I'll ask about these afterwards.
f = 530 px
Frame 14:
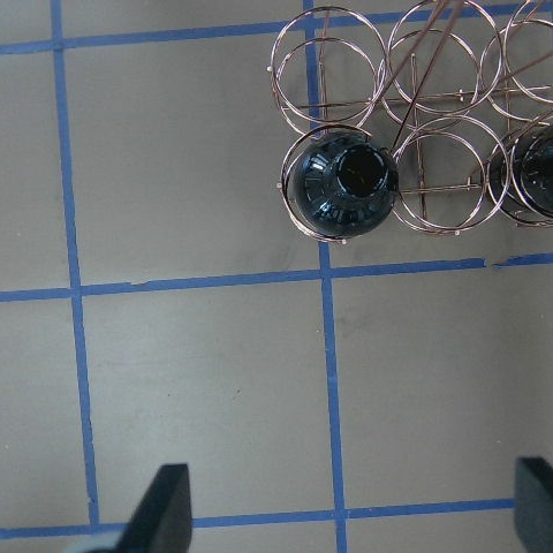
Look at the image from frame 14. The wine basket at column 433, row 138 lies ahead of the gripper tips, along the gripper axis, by 37.0 cm.
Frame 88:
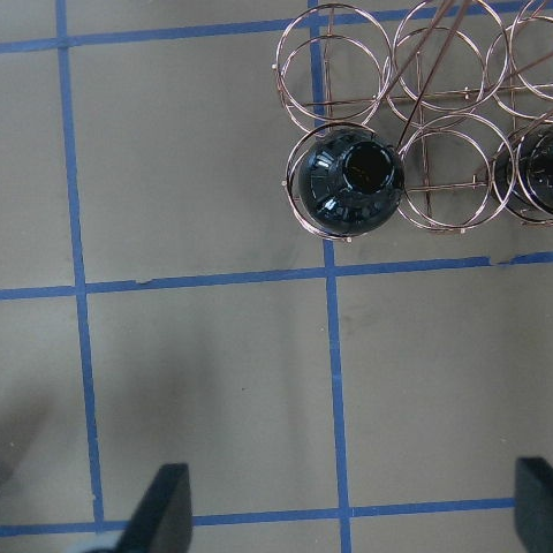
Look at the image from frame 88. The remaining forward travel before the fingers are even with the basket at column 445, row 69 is 37.1 cm.
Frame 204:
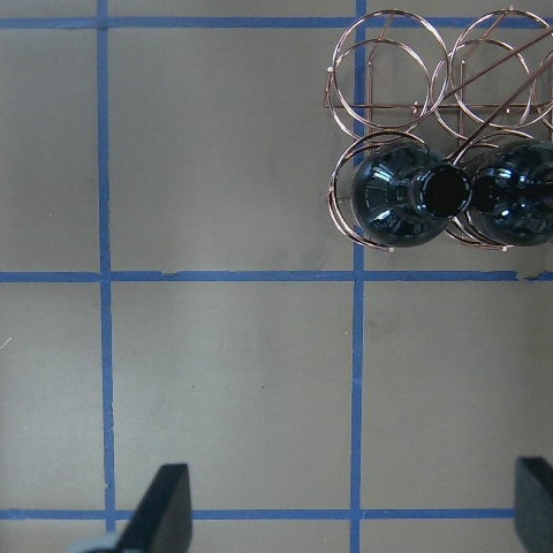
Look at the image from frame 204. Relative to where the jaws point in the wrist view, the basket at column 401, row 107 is 18.6 cm up.
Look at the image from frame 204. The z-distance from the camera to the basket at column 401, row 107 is 50.5 cm.
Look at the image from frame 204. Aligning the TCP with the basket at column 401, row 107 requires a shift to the right.
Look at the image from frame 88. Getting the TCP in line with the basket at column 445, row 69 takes 11.7 cm to the right and 22.3 cm up.
